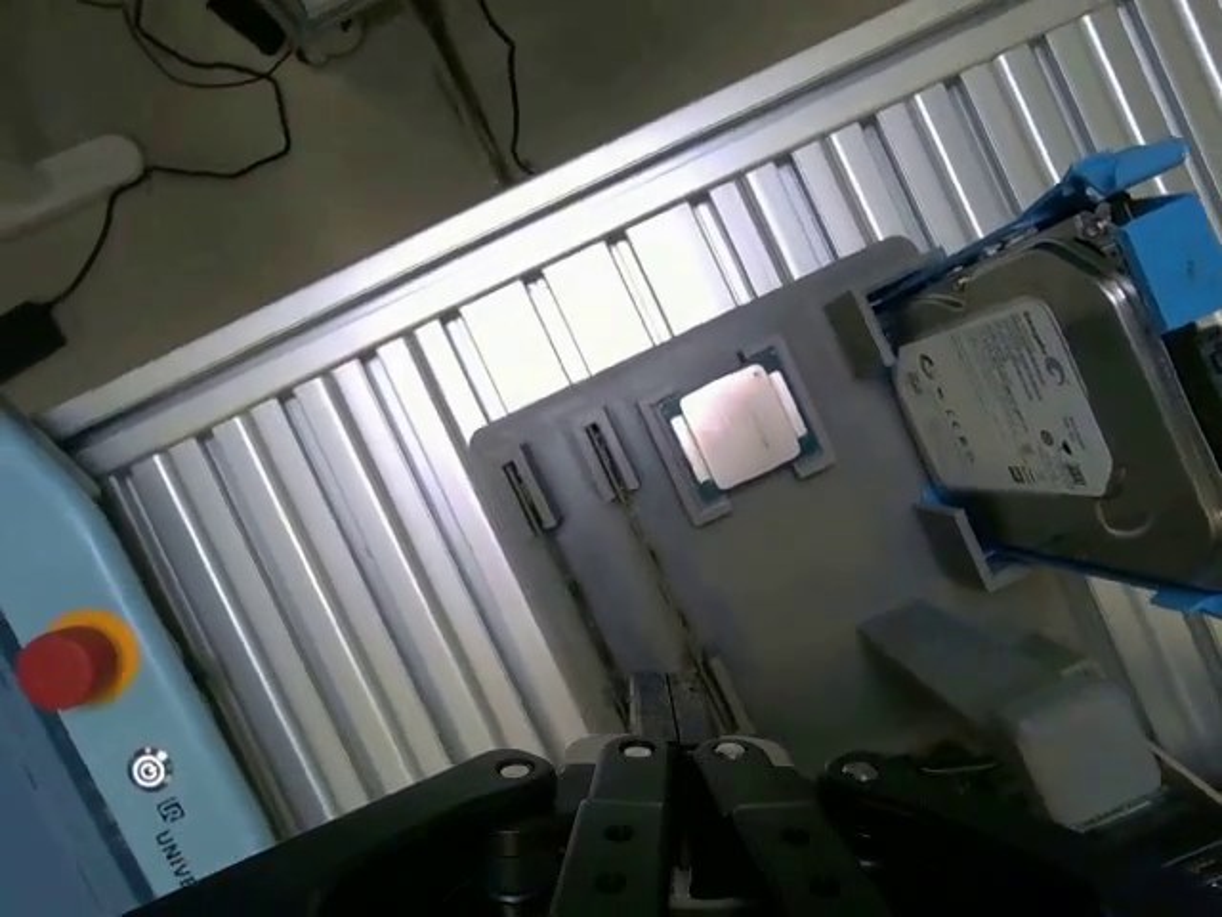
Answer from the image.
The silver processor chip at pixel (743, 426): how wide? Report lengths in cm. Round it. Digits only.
5
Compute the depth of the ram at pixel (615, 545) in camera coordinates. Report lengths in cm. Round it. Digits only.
32
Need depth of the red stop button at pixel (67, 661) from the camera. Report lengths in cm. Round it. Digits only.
27
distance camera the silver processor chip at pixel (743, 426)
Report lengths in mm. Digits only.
304
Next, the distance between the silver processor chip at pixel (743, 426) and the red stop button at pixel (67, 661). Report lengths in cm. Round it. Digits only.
27
